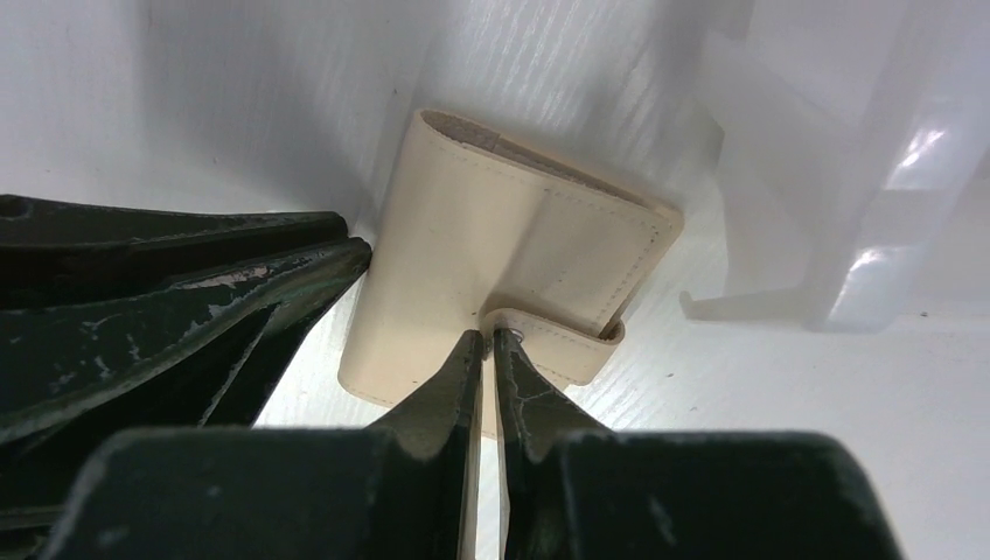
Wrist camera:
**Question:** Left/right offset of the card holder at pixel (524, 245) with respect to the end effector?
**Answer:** right by 0.010m

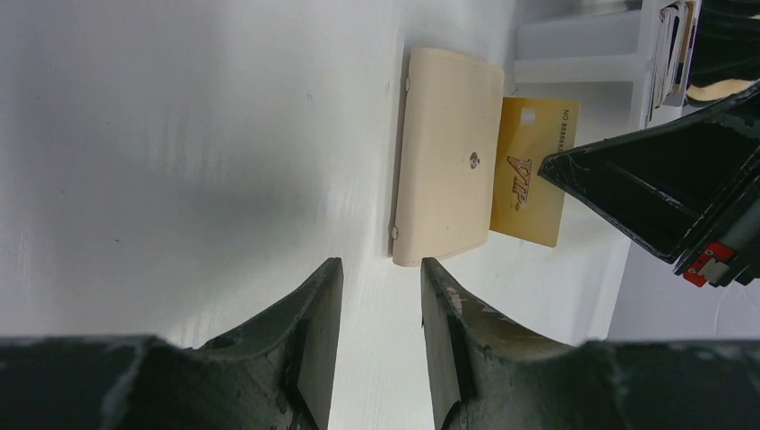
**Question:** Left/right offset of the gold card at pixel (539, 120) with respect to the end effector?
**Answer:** right by 0.090m

